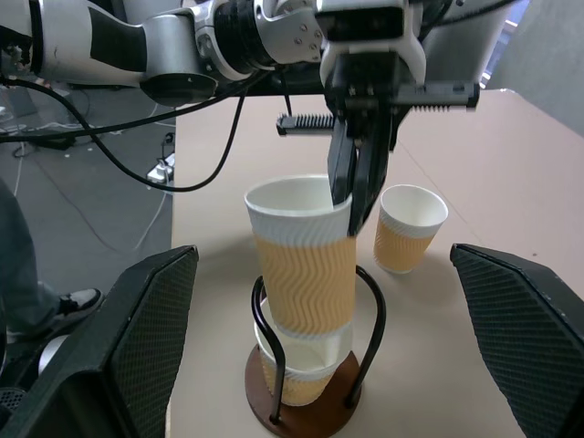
**Identify whichever of the cup seen at (412,212) and the holder seen at (321,419) lies farther from the camera. Return JSON.**
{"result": "cup"}

**Looking at the cup seen at (412,212), how wide is it (centimeters)? Roughly is fine. Return JSON.**
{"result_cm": 6}

**In the real world, how long is the cup seen at (412,212) (centimeters)? Roughly is fine. Return JSON.**
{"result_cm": 10}

